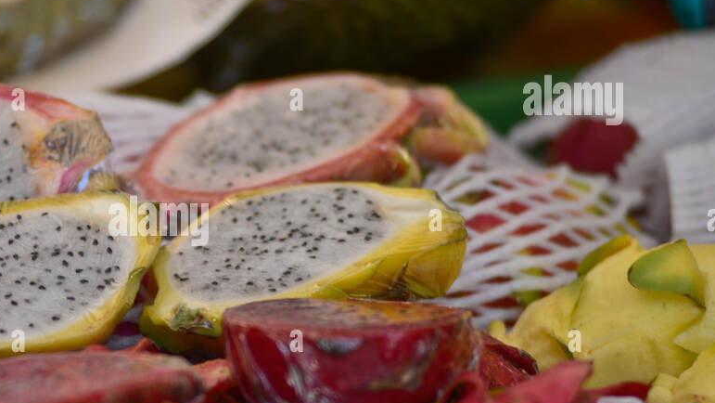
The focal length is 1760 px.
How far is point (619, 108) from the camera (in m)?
0.755
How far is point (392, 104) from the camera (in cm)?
67.0
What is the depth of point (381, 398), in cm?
50.1
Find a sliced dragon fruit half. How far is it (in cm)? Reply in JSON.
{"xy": [308, 136], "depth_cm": 66.5}
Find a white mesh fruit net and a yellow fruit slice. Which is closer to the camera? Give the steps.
White mesh fruit net: at (525, 229), depth ≈ 64.4 cm
Yellow fruit slice: at (12, 279), depth ≈ 56.4 cm
Compare the depths: 56.4 < 64.4
Closer to the camera: yellow fruit slice
